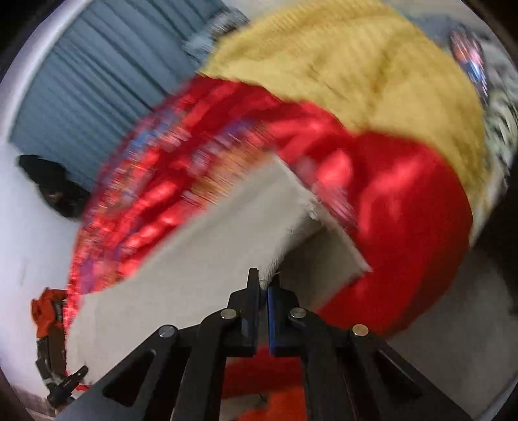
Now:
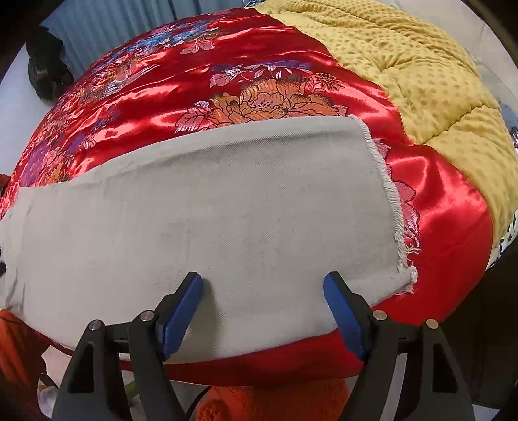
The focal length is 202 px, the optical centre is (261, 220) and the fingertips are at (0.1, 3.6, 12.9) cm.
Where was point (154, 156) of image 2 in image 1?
[171, 247]
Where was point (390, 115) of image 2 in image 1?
[326, 124]
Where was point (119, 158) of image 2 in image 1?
[154, 255]
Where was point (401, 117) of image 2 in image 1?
[336, 116]
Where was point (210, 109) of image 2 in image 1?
[196, 198]
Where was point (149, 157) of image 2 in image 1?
[169, 249]
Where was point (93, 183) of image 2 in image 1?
[143, 277]
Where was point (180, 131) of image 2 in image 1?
[184, 222]
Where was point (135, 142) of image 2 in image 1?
[159, 240]
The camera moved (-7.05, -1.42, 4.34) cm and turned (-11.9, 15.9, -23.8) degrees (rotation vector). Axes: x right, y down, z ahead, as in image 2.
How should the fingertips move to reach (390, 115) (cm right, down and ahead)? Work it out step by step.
Match in image 1: (326, 124)
Lens distortion: too large to triangulate
Depth ≈ 15.8 cm
Right of the camera ≈ 13.6 cm
Down from the camera ≈ -11.1 cm
From the fingertips = (right, down, depth) − fingertips = (13.6, -11.1, 15.8) − (0.1, 3.6, 12.9) = (13.5, -14.7, 2.9) cm
Between the fingers? no
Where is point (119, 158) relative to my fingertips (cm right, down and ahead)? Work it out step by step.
Match in image 1: (154, 255)
Lens distortion: too large to triangulate
Depth ≈ 14.2 cm
Right of the camera ≈ -12.8 cm
Down from the camera ≈ -5.6 cm
From the fingertips = (right, down, depth) − fingertips = (-12.8, -5.6, 14.2) − (0.1, 3.6, 12.9) = (-12.9, -9.2, 1.3) cm
Between the fingers? no
